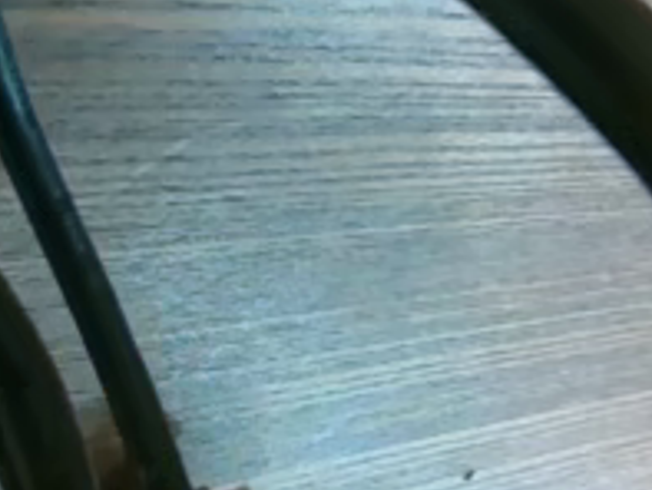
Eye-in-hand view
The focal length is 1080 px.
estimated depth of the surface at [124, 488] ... 6.4 inches
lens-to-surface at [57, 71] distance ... 4.9 inches
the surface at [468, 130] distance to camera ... 7.1 inches
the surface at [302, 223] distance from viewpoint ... 6.5 inches
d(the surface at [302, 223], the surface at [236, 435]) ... 1.5 inches
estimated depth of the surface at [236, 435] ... 7.1 inches
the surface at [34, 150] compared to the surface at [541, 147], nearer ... the surface at [34, 150]
